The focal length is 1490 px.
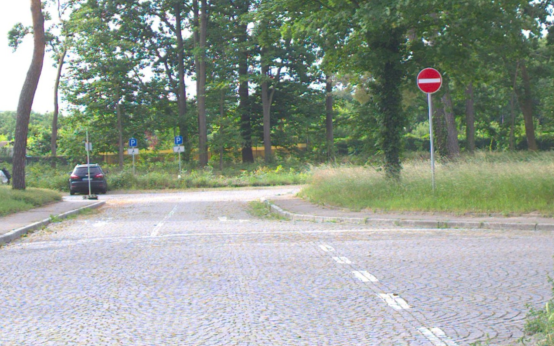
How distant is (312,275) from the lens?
18.4m

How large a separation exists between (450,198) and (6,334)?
882 inches

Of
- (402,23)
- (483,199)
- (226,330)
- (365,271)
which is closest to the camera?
(226,330)

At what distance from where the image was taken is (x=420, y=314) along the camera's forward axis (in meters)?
13.8

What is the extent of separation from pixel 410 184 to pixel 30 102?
22.0 m

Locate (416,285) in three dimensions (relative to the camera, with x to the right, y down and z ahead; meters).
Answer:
(1.56, 1.25, 16.73)

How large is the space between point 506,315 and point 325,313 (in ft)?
5.45

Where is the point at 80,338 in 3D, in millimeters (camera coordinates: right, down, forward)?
(-1641, 1373, 12428)

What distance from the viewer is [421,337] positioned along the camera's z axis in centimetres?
1203

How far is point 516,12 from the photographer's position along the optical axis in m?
38.5

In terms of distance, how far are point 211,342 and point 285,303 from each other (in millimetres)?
2987

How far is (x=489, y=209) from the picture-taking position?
107ft

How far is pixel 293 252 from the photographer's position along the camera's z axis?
74.8ft

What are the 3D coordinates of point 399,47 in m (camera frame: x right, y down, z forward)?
(3.26, -3.30, 39.77)

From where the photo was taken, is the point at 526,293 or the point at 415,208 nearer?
the point at 526,293

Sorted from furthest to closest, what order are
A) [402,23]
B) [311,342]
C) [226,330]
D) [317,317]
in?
[402,23] → [317,317] → [226,330] → [311,342]

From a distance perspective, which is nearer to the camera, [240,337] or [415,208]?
[240,337]

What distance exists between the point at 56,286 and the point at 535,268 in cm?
582

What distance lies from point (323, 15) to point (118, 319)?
1091 inches

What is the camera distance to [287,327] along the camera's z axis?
13.0 meters

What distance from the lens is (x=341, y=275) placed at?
717 inches

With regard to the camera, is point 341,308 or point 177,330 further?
point 341,308

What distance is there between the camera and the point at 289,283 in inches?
675
